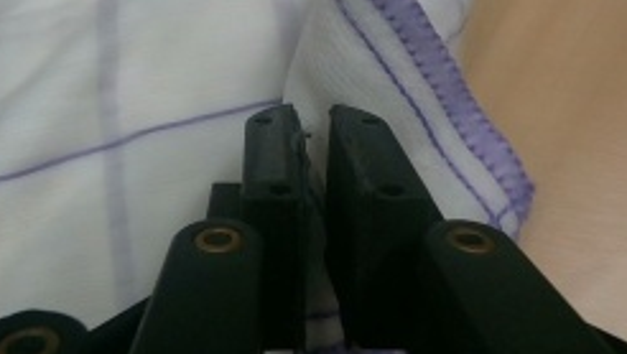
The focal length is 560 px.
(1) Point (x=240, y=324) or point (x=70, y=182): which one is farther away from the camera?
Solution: point (x=70, y=182)
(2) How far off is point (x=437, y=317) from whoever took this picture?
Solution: around 2.7 inches
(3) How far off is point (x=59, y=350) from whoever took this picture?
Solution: around 2.3 inches
